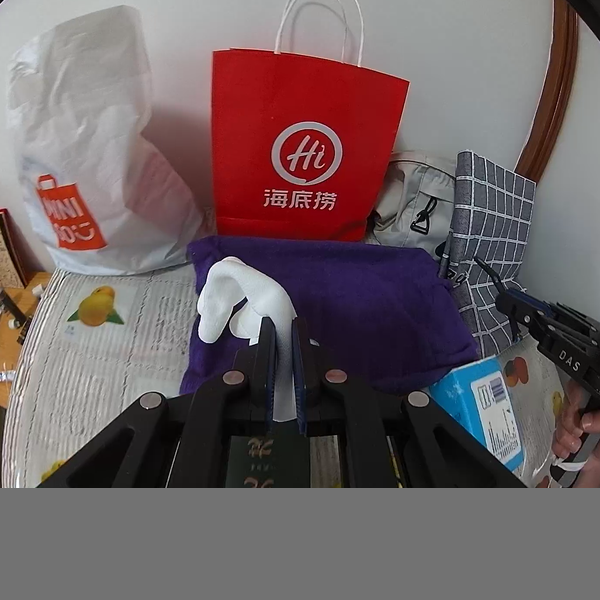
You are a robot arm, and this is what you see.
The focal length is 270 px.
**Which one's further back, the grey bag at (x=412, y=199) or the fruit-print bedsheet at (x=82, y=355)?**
I'd go with the grey bag.

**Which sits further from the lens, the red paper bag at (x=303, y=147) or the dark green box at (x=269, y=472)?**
The red paper bag is the more distant one.

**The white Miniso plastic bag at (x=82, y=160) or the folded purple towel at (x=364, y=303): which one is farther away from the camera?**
Farther: the folded purple towel

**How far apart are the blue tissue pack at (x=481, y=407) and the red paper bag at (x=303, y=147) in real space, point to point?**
I get 0.362 m.

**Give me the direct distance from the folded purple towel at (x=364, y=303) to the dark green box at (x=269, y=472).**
About 0.251 m.

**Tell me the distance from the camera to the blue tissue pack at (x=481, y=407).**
Roughly 0.197 m from the viewpoint.

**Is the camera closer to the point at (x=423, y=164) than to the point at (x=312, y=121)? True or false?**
False.

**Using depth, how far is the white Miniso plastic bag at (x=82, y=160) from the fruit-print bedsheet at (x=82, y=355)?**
Around 0.222 m.

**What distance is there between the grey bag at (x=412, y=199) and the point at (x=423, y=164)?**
Close to 0.062 m.

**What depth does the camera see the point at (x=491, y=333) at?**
Around 0.317 m.

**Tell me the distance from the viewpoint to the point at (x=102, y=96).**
It's 0.155 m away.

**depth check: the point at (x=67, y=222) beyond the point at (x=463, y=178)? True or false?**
False.

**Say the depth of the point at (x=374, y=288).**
I'd estimate 0.372 m.

